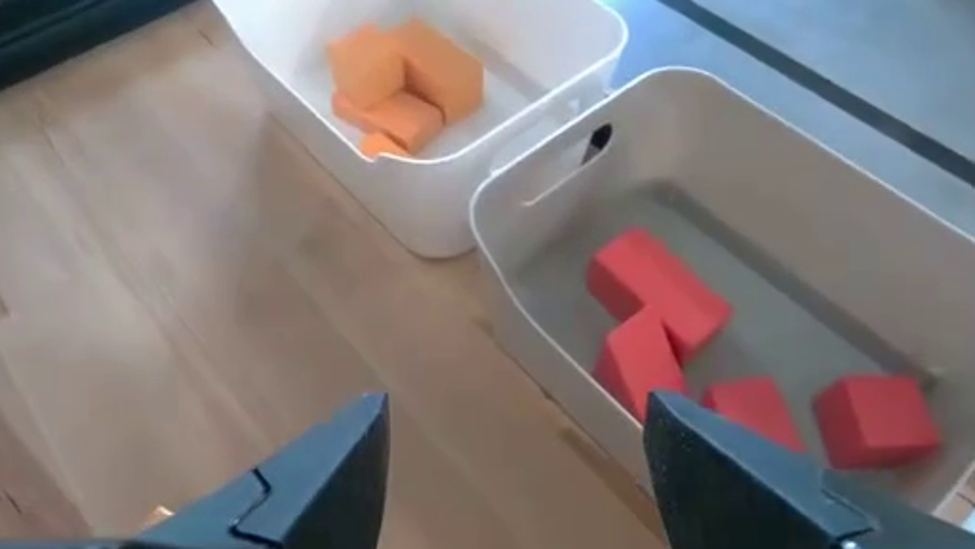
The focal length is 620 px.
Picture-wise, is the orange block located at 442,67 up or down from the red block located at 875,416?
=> Up.
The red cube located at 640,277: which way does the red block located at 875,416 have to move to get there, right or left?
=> Left.
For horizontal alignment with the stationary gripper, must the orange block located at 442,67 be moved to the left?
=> No.
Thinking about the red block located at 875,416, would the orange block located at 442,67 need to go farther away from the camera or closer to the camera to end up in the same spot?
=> Closer.
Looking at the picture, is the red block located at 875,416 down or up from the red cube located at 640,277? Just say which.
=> Down.
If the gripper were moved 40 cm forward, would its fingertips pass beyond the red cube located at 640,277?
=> Yes.
